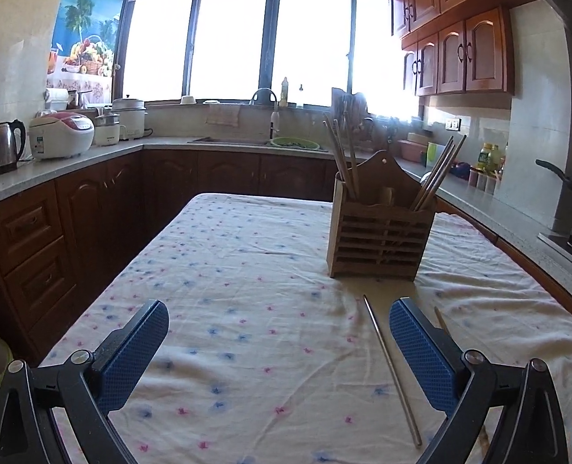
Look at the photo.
**Question:** Depth reading at the surface at x=139, y=131?
**Answer:** about 1.61 m

**Question:** Guess how far the surface at x=124, y=101 is from the lens.
**Answer:** about 1.47 m

**Question:** I need to know: is the surface at x=264, y=25 over 3 m from the camera? Return a boolean.
**Answer:** false

**Question:** The surface at x=254, y=57 or the surface at x=107, y=171: which one is nearer the camera?
**Answer:** the surface at x=107, y=171

**Question:** checking depth order, the surface at x=459, y=268 or the surface at x=196, y=332 nearer the camera?
**Answer:** the surface at x=196, y=332

**Question:** Estimate the real-world distance between the surface at x=139, y=131 and the surface at x=264, y=25.
**Answer:** about 1.27 m

**Question:** The surface at x=107, y=171 from the surface at x=124, y=101, distance?
**Answer:** about 0.77 m

